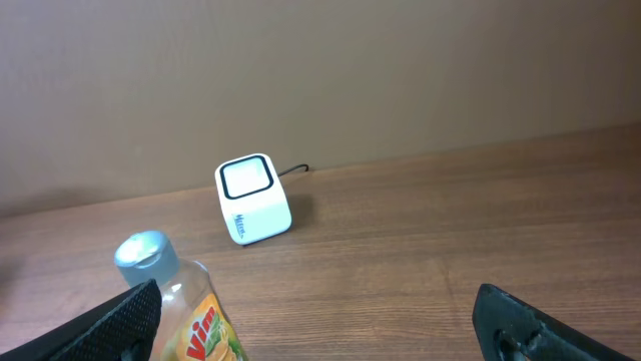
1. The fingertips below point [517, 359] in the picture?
Nope.
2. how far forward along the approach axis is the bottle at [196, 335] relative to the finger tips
75mm.
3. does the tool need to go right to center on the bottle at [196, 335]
Nope.
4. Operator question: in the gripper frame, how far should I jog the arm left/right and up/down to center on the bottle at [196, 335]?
78mm to the left and 106mm down.
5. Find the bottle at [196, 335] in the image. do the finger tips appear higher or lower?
Higher.
